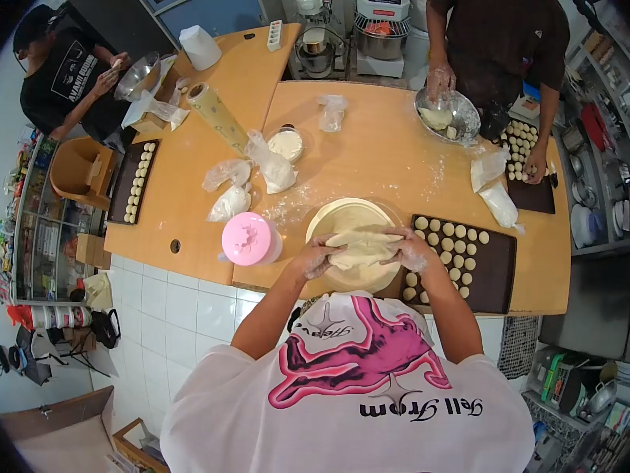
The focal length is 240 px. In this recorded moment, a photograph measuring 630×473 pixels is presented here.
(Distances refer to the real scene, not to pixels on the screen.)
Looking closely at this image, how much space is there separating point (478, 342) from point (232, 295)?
135.4 centimetres

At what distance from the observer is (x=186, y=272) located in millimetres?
721

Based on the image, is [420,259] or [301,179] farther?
[301,179]

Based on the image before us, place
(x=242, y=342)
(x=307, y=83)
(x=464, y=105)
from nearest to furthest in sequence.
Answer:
(x=242, y=342) < (x=464, y=105) < (x=307, y=83)

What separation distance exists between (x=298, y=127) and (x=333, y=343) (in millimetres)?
644

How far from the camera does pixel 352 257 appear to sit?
48.3 cm

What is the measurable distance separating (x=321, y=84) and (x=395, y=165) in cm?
39.2

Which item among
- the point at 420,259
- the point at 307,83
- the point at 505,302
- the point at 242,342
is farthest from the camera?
the point at 307,83

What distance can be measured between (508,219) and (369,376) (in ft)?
2.074

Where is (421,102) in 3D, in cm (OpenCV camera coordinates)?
(32.9, -42.2, 62.2)

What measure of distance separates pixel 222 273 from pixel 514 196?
944 mm

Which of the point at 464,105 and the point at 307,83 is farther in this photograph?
the point at 307,83

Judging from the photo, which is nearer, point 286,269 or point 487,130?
point 286,269

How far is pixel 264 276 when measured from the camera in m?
0.636

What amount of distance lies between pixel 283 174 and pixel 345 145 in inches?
8.63

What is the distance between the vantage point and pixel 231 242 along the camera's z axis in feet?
1.706

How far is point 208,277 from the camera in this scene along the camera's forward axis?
68.5 centimetres

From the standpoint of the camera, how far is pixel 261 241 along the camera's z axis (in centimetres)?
51.9

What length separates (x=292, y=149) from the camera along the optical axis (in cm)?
66.7

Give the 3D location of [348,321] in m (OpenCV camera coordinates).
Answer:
(0.053, 0.136, 0.368)

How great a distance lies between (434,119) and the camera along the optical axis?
619 mm

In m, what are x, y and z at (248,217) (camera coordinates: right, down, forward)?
(-0.151, -0.044, 0.539)

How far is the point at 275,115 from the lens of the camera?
0.736m
